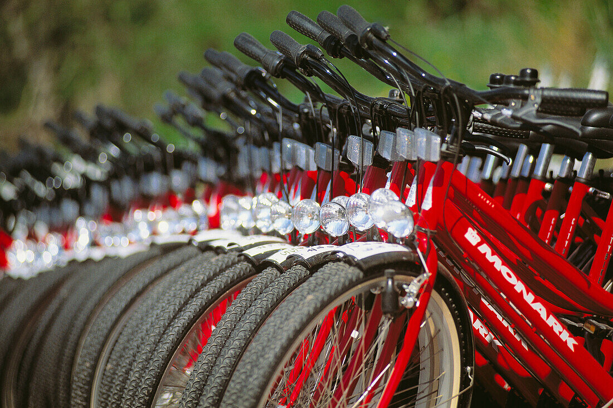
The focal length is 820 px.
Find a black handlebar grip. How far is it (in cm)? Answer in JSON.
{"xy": [571, 100], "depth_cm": 130.4}
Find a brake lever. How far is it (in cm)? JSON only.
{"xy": [485, 150], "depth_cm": 155.9}
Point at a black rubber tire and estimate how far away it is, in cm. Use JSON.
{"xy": [74, 326], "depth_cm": 183.5}
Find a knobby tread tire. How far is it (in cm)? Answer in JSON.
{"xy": [112, 318], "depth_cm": 168.5}
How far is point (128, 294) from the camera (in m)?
1.725
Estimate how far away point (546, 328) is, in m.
1.482
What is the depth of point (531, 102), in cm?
130.5
